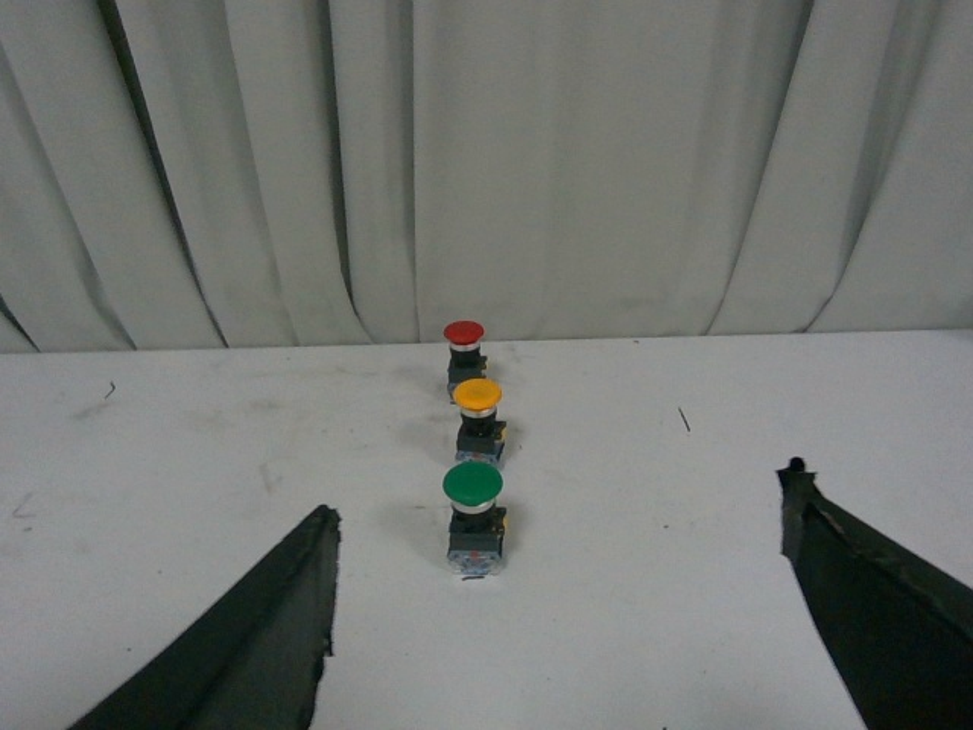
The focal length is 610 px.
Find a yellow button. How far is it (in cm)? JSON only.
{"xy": [478, 394], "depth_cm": 48.1}
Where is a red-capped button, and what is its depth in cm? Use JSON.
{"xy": [464, 333], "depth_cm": 57.0}
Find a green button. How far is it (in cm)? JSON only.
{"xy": [472, 482], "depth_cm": 38.8}
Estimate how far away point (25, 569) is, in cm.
43.8
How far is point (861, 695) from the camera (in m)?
0.083
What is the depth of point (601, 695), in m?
0.342
